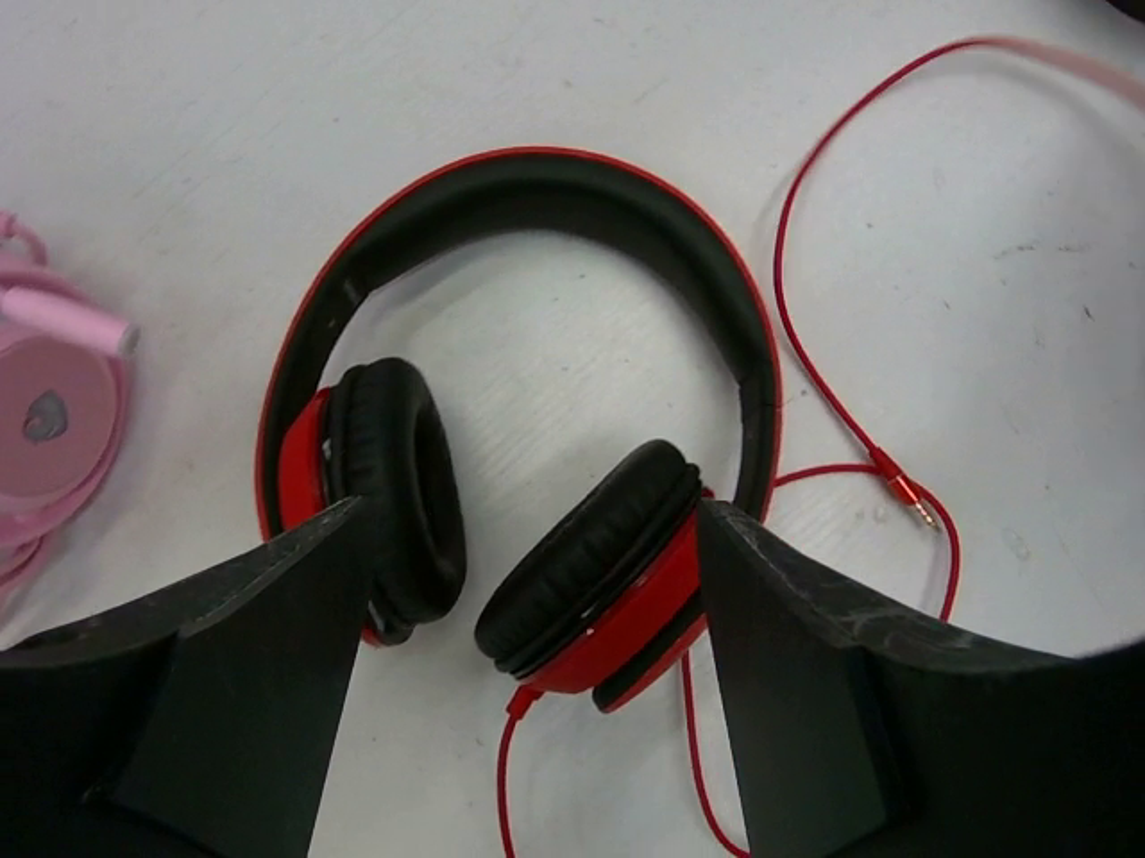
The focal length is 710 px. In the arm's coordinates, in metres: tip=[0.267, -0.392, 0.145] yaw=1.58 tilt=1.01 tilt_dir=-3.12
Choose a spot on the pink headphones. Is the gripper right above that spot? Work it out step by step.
Pink headphones: at (65, 379)
Going straight down, the gripper lands at: (551, 520)
Offset right in the picture ≈ -0.165 m
Offset up in the picture ≈ 0.046 m
Picture right, in the arm's axes = (cos(yaw), sin(yaw)) = (cos(1.58), sin(1.58)) = (-0.009, 1.000)
Picture up, in the arm's axes = (-sin(yaw), cos(yaw)) = (-1.000, -0.009)
Move = offset right · picture right + offset up · picture up = -0.165 · (-0.009, 1.000) + 0.046 · (-1.000, -0.009) = (-0.045, -0.165) m
Goal = tip + move = (0.267, -0.392) + (-0.045, -0.165) = (0.222, -0.557) m
Distance to move = √((-0.045)² + (-0.165)²) = 0.171 m
Lined up (within 0.02 m)? 0.171 ≥ 0.02, so no
